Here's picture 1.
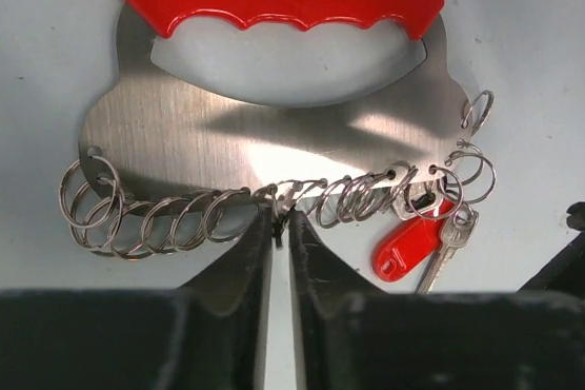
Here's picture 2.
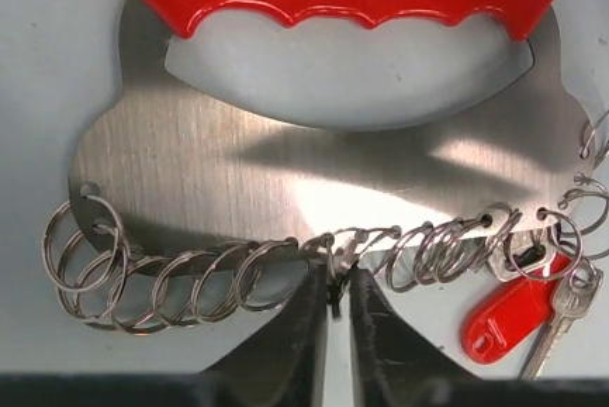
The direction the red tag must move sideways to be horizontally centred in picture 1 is left.
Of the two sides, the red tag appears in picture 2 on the right.
